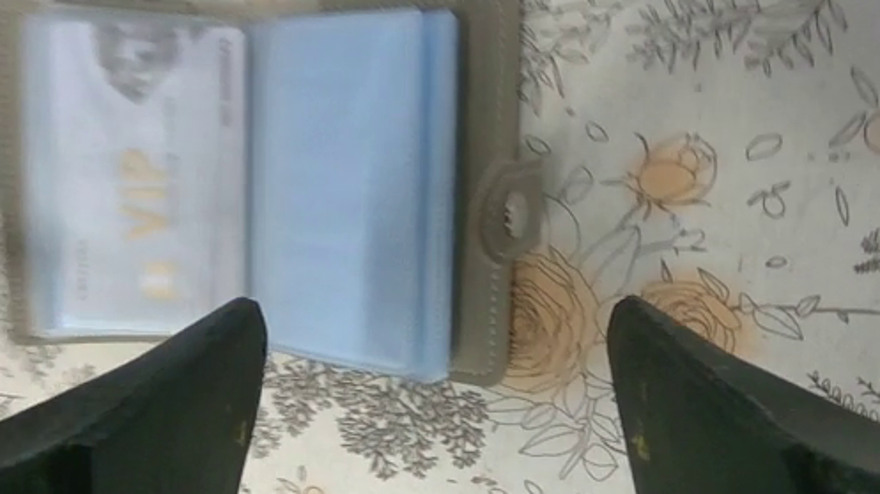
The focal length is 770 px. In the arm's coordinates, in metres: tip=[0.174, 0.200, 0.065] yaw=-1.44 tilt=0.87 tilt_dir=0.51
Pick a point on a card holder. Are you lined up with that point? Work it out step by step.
Card holder: pixel (340, 323)
Where the gripper would land if lowered vertically: (529, 272)
Offset right in the picture ≈ -0.046 m
Offset up in the picture ≈ -0.013 m
Picture right, in the arm's axes = (cos(yaw), sin(yaw)) = (cos(-1.44), sin(-1.44)) = (0.130, -0.991)
Picture up, in the arm's axes = (-sin(yaw), cos(yaw)) = (0.991, 0.130)
Move = offset right × picture right + offset up × picture up = -0.046 × (0.130, -0.991) + (-0.013) × (0.991, 0.130) = (-0.019, 0.044) m
New position = tip + move = (0.174, 0.200) + (-0.019, 0.044) = (0.155, 0.244) m
Distance to move = √((-0.019)² + 0.044²) = 0.048 m
Lined up (within 0.02 m)? 0.048 ≥ 0.02, so no
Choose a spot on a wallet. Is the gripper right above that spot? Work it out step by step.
Wallet: pixel (252, 160)
Where the gripper would land if lowered vertically: (529, 272)
Offset right in the picture ≈ -0.079 m
Offset up in the picture ≈ 0.031 m
Picture right, in the arm's axes = (cos(yaw), sin(yaw)) = (cos(-1.44), sin(-1.44)) = (0.130, -0.991)
Picture up, in the arm's axes = (-sin(yaw), cos(yaw)) = (0.991, 0.130)
Move = offset right × picture right + offset up × picture up = -0.079 × (0.130, -0.991) + 0.031 × (0.991, 0.130) = (0.020, 0.082) m
New position = tip + move = (0.174, 0.200) + (0.020, 0.082) = (0.194, 0.282) m
Distance to move = √(0.020² + 0.082²) = 0.084 m
Lined up (within 0.02 m)? 0.084 ≥ 0.02, so no
